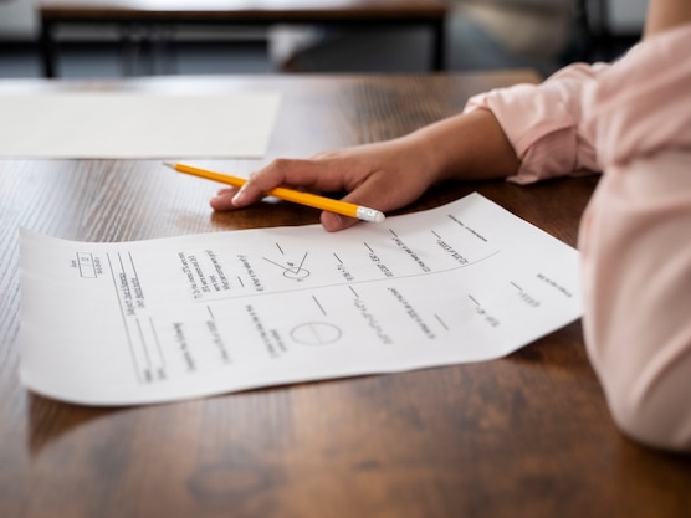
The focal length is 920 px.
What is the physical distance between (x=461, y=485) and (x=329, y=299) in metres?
0.19

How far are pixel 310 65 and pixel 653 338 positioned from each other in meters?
2.00

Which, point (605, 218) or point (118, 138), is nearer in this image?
point (605, 218)

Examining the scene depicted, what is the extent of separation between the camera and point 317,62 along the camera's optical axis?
234cm

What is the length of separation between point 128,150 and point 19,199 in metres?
0.16

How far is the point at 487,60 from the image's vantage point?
2521 mm

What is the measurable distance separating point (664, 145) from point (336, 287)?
9.6 inches

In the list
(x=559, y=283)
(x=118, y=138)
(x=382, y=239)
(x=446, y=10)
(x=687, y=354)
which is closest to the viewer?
(x=687, y=354)

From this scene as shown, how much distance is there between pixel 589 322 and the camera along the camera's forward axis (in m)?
0.43

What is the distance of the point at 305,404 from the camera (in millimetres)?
467

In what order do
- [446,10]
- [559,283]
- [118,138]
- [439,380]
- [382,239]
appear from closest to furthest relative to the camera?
1. [439,380]
2. [559,283]
3. [382,239]
4. [118,138]
5. [446,10]

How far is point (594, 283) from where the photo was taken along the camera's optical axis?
42 centimetres

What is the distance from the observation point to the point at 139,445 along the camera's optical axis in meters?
0.43

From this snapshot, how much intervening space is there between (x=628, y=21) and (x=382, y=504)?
472 cm

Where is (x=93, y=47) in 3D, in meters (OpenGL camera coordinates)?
(-1.28, 1.08, -4.66)

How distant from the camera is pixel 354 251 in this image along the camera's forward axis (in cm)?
66

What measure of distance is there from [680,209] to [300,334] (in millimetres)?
223

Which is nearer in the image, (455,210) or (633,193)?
(633,193)

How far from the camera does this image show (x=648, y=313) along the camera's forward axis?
1.34ft

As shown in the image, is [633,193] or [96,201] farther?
[96,201]

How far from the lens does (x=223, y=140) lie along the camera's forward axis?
3.12 ft

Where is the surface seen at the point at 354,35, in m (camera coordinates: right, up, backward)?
(0.03, 0.65, -2.64)

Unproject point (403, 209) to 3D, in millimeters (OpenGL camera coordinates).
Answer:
(48, 41, -759)
